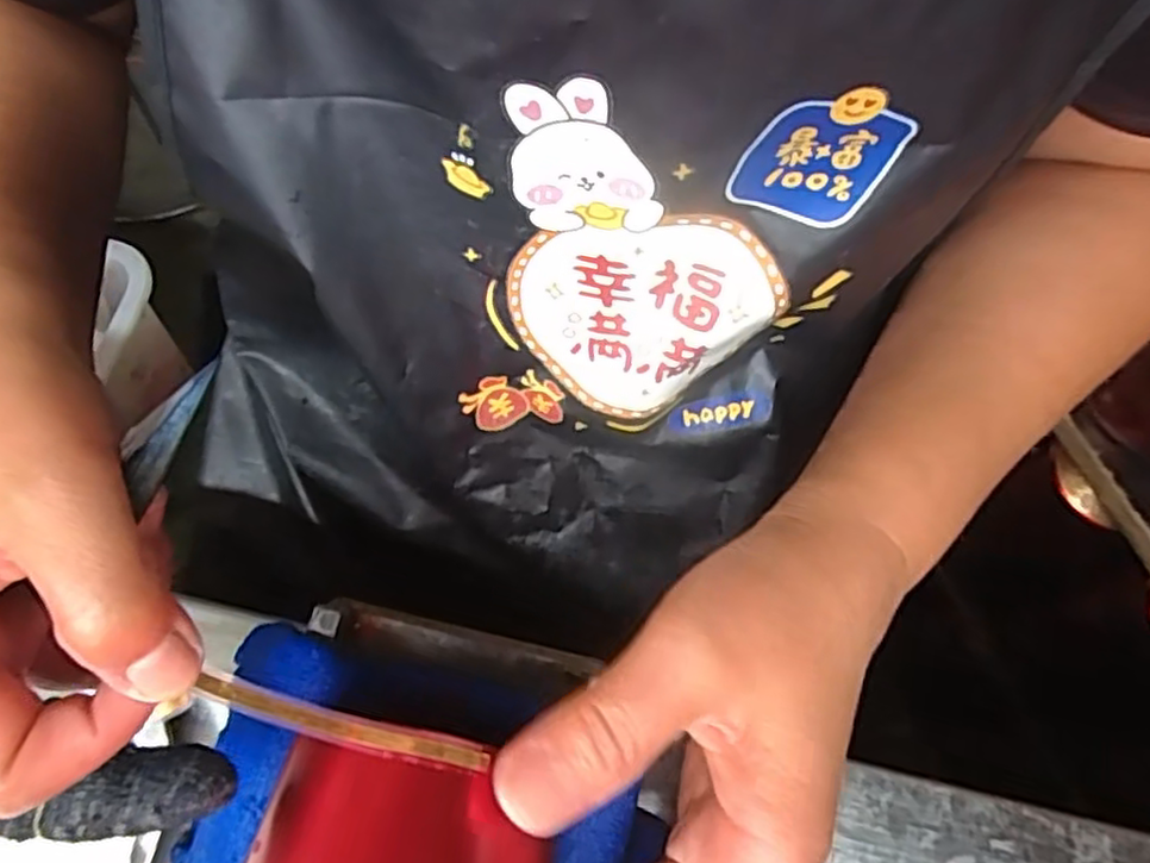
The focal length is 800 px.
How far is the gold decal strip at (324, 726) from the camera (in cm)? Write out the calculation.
Endpoints: (194, 685), (489, 767)
Actual span ≈ 7.4 cm
Apparent span = sqrt((489 - 194)^2 + (767 - 685)^2) = 306 px
Depth = focal length * actual span / apparent span = 800 * 7.4 / 306 = 19.3 cm
